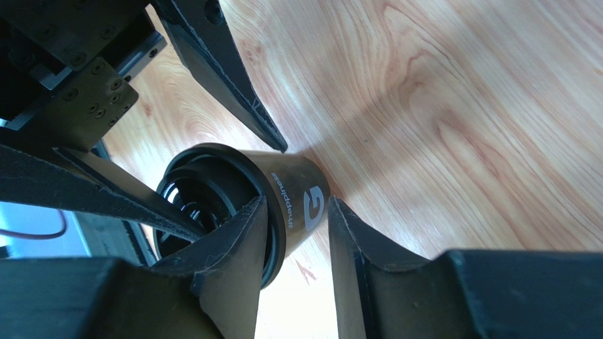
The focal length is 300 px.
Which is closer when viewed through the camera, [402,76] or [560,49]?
[560,49]

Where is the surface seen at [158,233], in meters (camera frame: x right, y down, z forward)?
(-0.081, 0.038, 0.176)

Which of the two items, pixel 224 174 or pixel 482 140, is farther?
pixel 482 140

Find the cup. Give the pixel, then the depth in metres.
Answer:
[287,176], 0.182 metres

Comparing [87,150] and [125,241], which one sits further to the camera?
[125,241]

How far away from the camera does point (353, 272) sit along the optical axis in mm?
78

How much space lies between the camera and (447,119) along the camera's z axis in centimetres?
18.8

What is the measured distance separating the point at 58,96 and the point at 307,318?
9.50 inches

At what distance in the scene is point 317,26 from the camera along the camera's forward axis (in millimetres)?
228

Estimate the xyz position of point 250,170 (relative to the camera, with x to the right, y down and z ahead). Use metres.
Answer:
(-0.025, 0.001, 0.158)

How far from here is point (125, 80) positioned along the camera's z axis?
6.11 inches

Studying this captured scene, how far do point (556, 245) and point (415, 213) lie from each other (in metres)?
0.075

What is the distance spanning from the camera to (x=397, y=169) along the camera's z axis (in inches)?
8.20

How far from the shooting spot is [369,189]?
221mm

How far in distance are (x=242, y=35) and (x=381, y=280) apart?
264mm

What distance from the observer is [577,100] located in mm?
155

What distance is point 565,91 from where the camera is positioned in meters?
0.157

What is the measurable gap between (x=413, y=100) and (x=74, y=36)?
0.589ft
